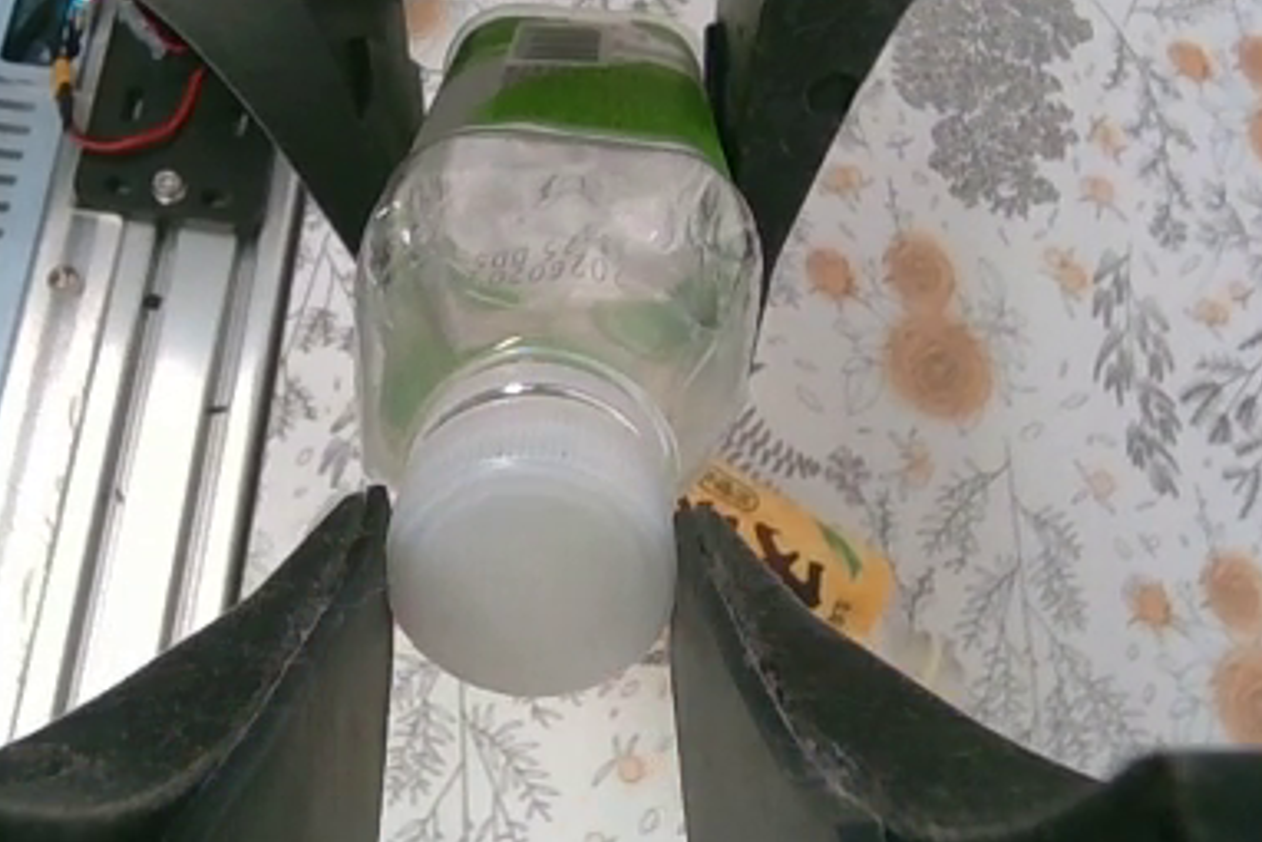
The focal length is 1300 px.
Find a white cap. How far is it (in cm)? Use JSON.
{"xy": [533, 553], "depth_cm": 13.5}
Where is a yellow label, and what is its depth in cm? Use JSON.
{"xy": [827, 569], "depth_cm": 41.4}
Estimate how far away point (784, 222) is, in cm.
21.5
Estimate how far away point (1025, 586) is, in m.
0.49
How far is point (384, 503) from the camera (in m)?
0.15
